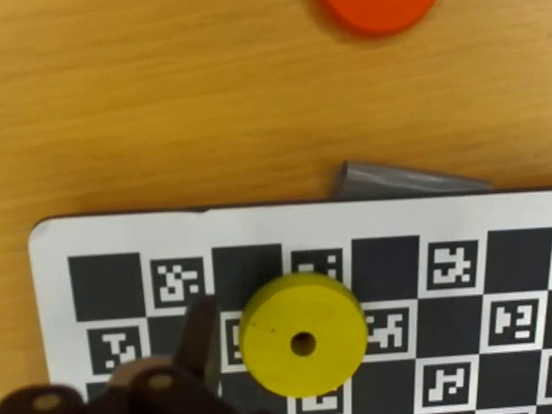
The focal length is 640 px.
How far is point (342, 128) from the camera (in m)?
0.20
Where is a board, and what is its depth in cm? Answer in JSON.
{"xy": [449, 325], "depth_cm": 19.3}
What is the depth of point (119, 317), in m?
0.18
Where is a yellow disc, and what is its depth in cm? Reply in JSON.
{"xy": [306, 316], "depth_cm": 17.8}
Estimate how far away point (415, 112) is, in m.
0.20
